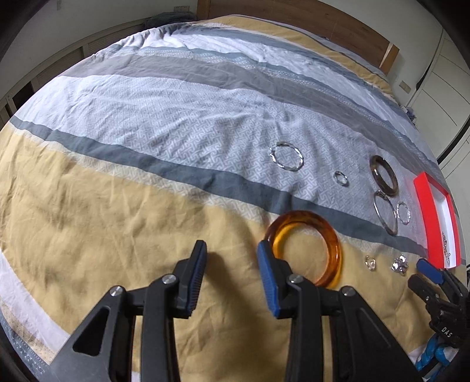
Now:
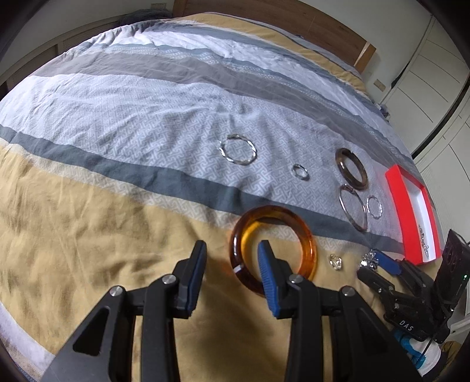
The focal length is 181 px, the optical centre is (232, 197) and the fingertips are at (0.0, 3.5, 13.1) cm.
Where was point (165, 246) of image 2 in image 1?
[225, 244]
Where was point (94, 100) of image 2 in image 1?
[137, 102]
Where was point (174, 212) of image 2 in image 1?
[232, 213]
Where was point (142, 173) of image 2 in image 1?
[200, 175]
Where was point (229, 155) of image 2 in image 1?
[279, 162]
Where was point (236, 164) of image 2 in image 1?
[286, 170]
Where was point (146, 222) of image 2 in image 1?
[207, 222]
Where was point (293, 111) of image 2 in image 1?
[330, 119]
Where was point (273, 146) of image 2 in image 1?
[316, 154]
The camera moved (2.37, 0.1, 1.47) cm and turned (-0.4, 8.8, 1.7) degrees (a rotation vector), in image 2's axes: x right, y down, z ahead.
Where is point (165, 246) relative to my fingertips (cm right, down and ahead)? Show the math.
In image 1: (225, 244)
Lens distortion: too large to triangulate
Depth by eye ≈ 11.9 cm
Right of the camera ≈ -4.8 cm
Down from the camera ≈ 3.4 cm
From the fingertips = (right, down, depth) − fingertips = (-4.8, 3.4, 11.9) − (0.0, 3.5, 13.1) = (-4.8, -0.1, -1.2) cm
Is that point where the fingertips would close? maybe
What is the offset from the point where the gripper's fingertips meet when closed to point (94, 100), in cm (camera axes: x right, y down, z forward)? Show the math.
In image 1: (137, 102)
Lens distortion: too large to triangulate
Depth by eye ≈ 17.2 cm
Right of the camera ≈ -19.7 cm
Down from the camera ≈ -13.9 cm
From the fingertips = (right, down, depth) − fingertips = (-19.7, -13.9, 17.2) − (0.0, 3.5, 13.1) = (-19.7, -17.4, 4.1) cm
Is that point where the fingertips would close? no
